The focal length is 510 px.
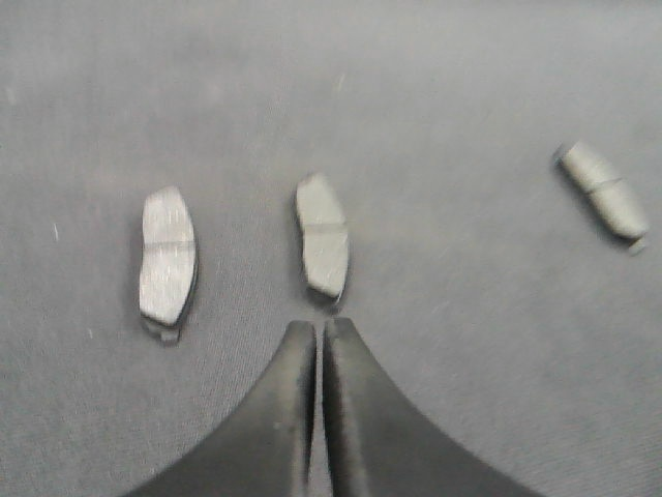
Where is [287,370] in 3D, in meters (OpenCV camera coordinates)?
(-0.006, 0.027, 0.097)

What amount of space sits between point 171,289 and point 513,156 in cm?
32.9

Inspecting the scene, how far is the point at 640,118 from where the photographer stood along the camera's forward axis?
54.6 cm

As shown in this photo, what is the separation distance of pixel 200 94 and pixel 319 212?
0.17 metres

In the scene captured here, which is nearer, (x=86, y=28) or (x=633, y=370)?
(x=633, y=370)

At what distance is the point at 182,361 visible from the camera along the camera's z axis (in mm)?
313

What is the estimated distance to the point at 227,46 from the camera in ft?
1.63

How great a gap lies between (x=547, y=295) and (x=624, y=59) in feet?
1.27

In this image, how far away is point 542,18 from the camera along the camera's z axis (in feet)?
2.09

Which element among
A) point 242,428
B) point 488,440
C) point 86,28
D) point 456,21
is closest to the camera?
point 242,428

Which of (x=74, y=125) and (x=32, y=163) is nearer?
(x=32, y=163)

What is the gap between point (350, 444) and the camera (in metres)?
0.07

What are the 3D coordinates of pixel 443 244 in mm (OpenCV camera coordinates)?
(98, 14, 399)

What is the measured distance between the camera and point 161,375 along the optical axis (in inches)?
12.04

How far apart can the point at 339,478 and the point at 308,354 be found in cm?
3.6

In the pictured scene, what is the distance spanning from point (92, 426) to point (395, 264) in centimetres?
22.2

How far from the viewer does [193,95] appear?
449 millimetres

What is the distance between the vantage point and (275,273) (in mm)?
359

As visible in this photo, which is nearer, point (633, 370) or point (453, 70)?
point (633, 370)

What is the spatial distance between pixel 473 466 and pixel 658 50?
0.75m

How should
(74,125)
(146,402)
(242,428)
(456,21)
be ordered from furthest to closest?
1. (456,21)
2. (74,125)
3. (146,402)
4. (242,428)

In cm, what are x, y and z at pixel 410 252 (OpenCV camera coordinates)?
(7.0, 1.9, 39.0)

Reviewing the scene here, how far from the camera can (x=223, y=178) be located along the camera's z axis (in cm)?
40.1
